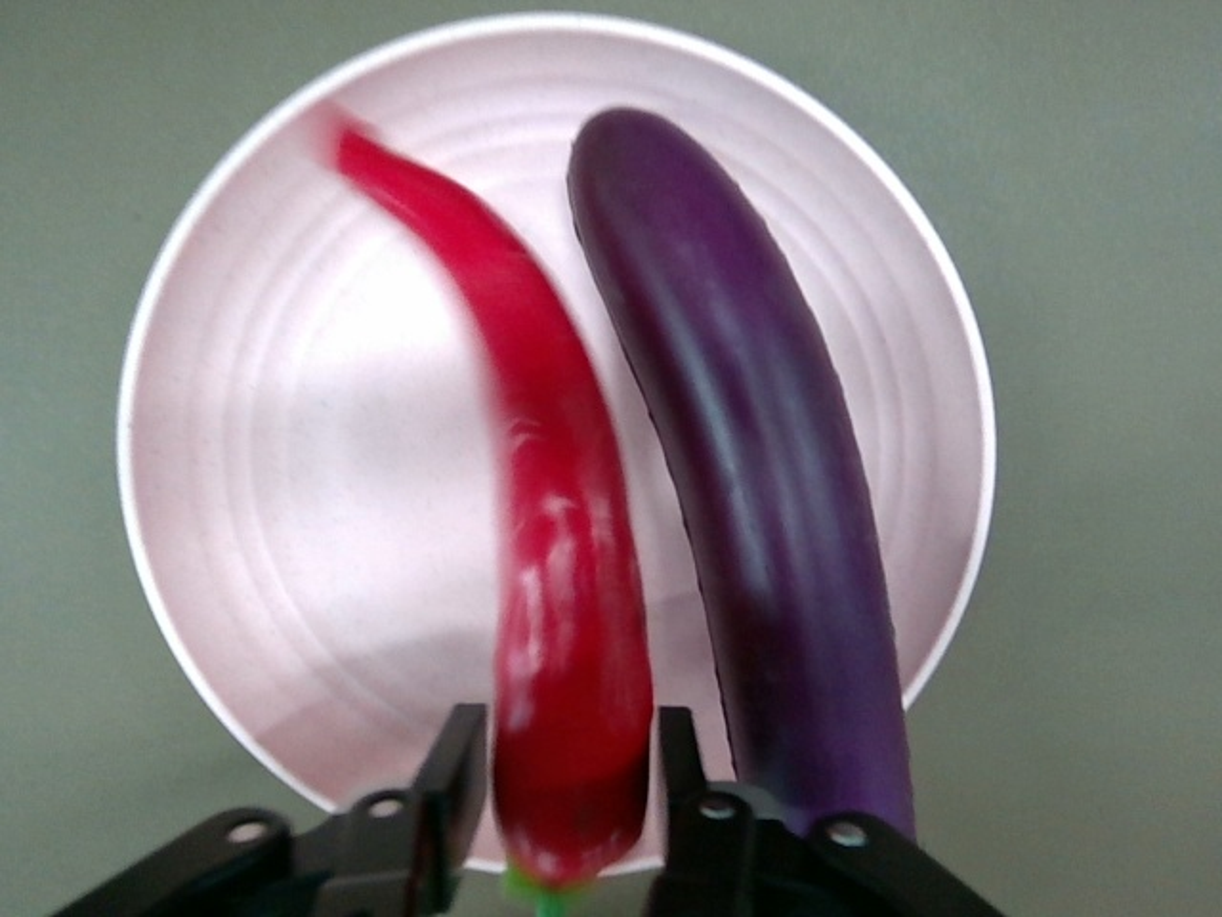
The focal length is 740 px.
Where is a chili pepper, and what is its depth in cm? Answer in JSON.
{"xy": [575, 686], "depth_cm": 14.3}
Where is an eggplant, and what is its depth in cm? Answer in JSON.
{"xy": [718, 335], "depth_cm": 14.1}
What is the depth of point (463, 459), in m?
0.187
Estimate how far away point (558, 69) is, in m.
0.160
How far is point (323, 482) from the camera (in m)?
0.185
